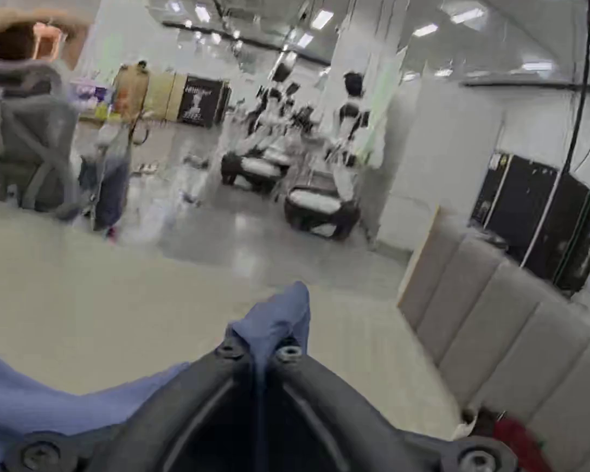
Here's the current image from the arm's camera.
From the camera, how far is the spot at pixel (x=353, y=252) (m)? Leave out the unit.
2.831

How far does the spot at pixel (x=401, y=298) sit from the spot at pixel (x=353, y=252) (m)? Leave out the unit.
1.793

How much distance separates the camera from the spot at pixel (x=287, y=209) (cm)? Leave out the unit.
293.6

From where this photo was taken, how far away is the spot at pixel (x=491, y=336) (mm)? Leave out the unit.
623

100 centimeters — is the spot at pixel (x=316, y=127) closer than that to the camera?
no

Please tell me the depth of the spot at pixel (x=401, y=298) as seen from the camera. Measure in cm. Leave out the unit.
104.7

